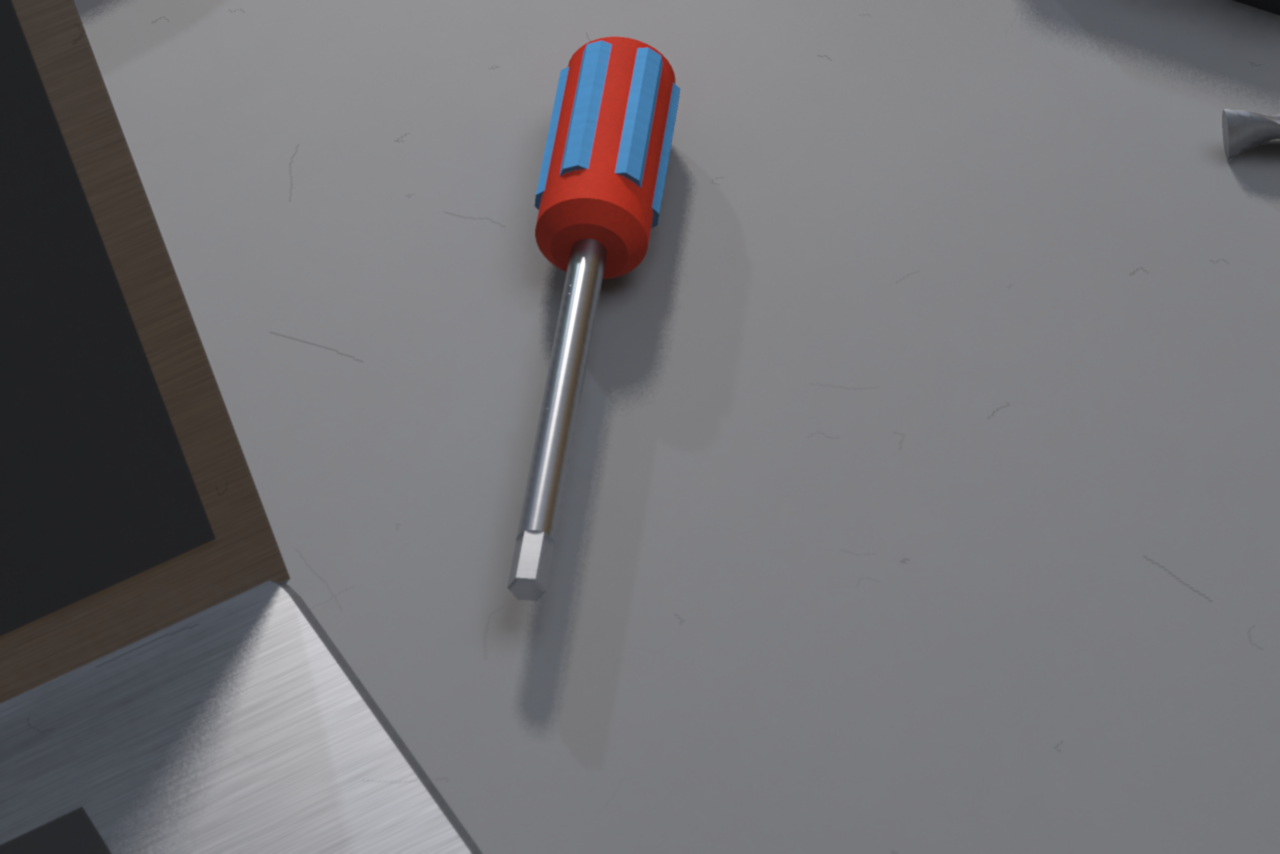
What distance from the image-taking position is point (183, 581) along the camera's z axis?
0.619 meters

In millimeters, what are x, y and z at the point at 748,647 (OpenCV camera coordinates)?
(17, 35, 627)

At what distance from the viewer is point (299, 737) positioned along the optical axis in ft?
1.979

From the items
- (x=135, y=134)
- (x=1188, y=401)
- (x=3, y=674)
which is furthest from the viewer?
(x=135, y=134)

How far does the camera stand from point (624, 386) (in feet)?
2.187

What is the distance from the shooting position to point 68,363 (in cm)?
60.6

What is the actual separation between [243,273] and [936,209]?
0.120 meters

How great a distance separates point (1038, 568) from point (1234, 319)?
6.5cm

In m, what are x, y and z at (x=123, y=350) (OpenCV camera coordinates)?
(-0.079, -0.012, 0.609)

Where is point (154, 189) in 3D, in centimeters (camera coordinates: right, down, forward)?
(-8.5, -4.2, 70.3)

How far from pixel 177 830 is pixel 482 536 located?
0.263 feet

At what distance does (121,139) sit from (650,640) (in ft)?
0.372

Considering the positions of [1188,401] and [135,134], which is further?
[135,134]

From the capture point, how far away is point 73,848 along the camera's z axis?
0.589 m

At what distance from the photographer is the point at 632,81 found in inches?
27.11

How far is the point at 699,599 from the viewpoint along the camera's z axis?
634 millimetres

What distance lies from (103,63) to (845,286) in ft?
0.478

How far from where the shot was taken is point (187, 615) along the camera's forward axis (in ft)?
2.034

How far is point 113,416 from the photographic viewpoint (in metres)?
0.610

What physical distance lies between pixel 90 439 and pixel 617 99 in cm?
12.4

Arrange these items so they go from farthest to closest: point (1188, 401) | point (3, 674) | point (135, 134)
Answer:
point (135, 134) > point (1188, 401) > point (3, 674)

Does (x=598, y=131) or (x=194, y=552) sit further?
(x=598, y=131)
